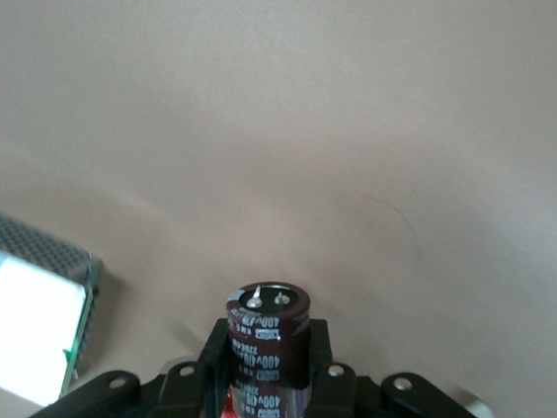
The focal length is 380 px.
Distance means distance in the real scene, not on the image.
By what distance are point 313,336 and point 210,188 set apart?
5.36 inches

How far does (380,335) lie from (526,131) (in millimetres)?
156

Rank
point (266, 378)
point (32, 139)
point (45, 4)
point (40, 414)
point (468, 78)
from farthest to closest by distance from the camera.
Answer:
point (32, 139), point (45, 4), point (468, 78), point (266, 378), point (40, 414)

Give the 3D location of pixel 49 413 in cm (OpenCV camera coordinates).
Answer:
(-5.8, 5.2, 9.9)

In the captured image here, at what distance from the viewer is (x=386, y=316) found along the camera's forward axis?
0.254 metres

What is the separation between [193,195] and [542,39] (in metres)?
0.223

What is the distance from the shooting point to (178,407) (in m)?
0.095

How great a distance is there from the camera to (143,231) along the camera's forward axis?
0.265 m

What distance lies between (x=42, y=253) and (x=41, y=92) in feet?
0.346

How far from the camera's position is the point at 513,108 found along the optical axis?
212 mm

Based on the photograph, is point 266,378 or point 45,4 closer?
point 266,378

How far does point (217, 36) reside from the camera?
0.748ft

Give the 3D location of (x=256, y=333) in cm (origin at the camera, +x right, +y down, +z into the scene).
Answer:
(-0.7, 4.1, 12.7)

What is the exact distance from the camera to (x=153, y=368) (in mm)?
291

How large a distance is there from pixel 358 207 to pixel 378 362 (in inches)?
4.41

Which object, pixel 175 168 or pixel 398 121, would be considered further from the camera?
pixel 175 168

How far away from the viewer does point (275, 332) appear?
0.415 feet

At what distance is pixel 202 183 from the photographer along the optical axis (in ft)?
0.821

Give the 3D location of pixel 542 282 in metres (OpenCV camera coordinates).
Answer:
(0.167, 0.046, 0.233)

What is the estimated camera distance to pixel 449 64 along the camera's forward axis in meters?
0.212

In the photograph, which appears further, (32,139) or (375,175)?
(32,139)

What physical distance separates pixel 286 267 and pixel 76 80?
7.10 inches

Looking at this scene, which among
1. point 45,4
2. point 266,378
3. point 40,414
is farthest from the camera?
point 45,4
